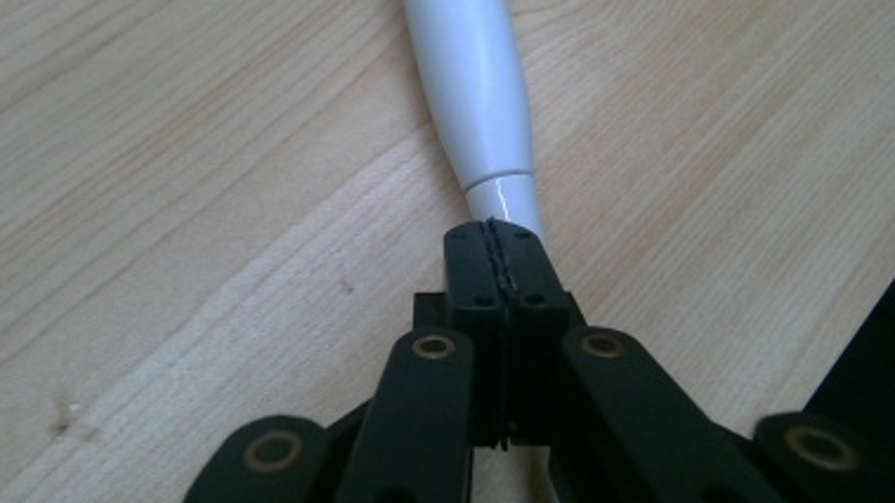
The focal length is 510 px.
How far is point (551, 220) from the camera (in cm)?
13.0
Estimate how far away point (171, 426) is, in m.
0.108
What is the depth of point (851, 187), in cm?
14.3
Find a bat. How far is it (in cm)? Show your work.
Location: (468, 83)
Edges: (428, 103), (522, 81)
Span in the image = √((522 - 428)² + (103 - 81)²) = 97 px
Real span ≈ 2.4 cm
Distance = focal length · real span / span in the image = 510 · 2.4 / 97 = 12.6 cm
